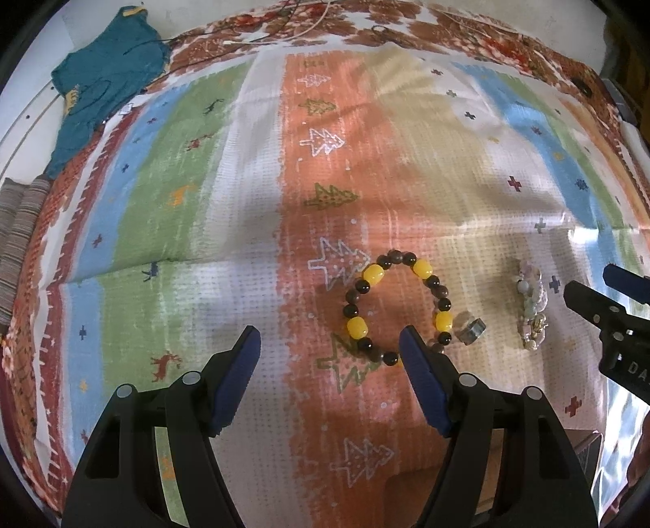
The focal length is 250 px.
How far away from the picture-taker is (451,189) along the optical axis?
0.190 meters

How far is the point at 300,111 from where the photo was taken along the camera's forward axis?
23.7cm

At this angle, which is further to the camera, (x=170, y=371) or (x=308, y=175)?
(x=308, y=175)

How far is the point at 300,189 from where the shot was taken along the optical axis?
0.202m

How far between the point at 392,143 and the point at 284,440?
26.0 centimetres

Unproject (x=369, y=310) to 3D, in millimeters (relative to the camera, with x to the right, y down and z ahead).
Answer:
(27, 28, 162)

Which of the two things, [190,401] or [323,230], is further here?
[323,230]

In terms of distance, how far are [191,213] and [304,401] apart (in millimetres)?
177

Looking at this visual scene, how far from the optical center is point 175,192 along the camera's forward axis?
0.670 ft

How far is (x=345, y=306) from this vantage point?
0.529 feet

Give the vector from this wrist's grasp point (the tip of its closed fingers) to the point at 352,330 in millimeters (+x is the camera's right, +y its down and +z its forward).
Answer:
(15, 5, 24)

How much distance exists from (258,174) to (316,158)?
55 millimetres

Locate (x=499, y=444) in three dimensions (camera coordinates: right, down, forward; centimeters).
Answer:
(12.0, 12.5, 11.2)

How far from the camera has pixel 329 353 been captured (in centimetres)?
15.0

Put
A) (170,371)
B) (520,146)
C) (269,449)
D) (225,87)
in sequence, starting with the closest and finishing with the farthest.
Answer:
(269,449)
(170,371)
(520,146)
(225,87)

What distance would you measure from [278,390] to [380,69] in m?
0.407

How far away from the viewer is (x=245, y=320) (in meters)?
0.157

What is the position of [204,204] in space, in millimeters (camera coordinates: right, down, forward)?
(-109, -56, 195)

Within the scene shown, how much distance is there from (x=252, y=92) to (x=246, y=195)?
0.186 meters

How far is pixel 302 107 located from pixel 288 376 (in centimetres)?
26.7

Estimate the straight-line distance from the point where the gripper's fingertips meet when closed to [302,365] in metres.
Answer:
0.035

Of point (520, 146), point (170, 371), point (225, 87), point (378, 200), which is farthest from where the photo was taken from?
point (225, 87)

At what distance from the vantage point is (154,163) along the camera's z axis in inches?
8.97

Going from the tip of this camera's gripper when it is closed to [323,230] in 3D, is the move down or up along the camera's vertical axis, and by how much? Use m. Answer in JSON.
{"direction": "up", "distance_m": 0.061}

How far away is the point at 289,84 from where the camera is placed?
0.263 m

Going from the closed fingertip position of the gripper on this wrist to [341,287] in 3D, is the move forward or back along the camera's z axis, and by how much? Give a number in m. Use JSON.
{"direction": "forward", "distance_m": 0.037}

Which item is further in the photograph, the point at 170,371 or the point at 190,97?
the point at 190,97
